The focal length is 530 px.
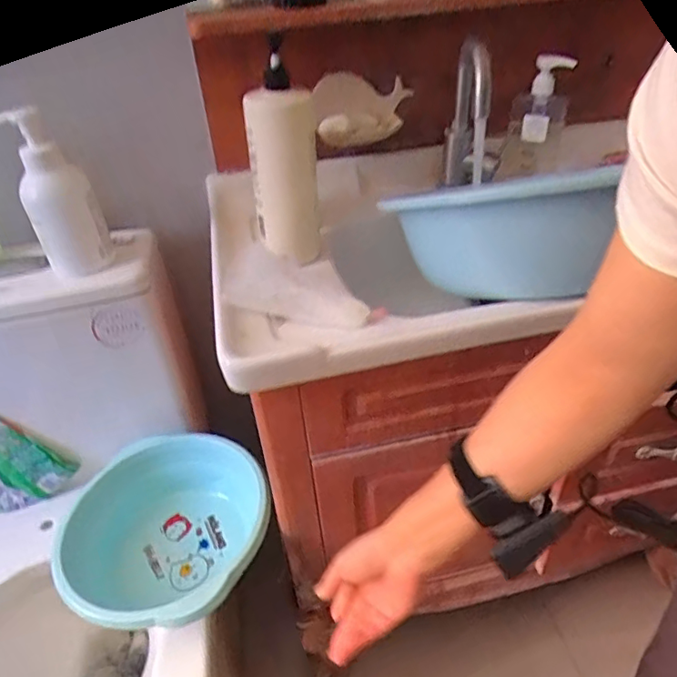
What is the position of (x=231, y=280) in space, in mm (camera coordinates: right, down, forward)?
(-124, -67, 618)

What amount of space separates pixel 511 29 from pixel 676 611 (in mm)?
796

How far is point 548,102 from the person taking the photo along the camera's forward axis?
32.93 inches

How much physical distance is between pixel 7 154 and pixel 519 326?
2.347ft

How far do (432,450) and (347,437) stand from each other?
0.119m

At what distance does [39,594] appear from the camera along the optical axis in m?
0.805

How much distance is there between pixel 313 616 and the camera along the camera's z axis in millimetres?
847

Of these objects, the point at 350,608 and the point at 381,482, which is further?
the point at 381,482

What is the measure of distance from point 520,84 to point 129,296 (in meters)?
0.672

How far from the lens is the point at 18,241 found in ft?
2.962

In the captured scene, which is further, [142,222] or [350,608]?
[142,222]

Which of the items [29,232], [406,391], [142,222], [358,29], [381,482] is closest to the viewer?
[406,391]

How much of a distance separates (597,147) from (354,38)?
468 mm

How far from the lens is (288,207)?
718mm

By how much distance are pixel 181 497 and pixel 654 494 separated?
736 millimetres

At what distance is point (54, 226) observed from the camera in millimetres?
739

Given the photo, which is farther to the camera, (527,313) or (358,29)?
(358,29)

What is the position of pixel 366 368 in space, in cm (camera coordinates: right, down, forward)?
(2.9, 3.1, 56.1)

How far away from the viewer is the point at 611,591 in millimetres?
1038

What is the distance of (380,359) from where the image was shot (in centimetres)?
55.9

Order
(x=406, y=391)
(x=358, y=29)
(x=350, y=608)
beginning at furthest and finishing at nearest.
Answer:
(x=358, y=29) → (x=406, y=391) → (x=350, y=608)

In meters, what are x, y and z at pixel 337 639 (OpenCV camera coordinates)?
(-0.001, 0.289, 0.514)

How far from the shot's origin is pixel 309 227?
758 mm
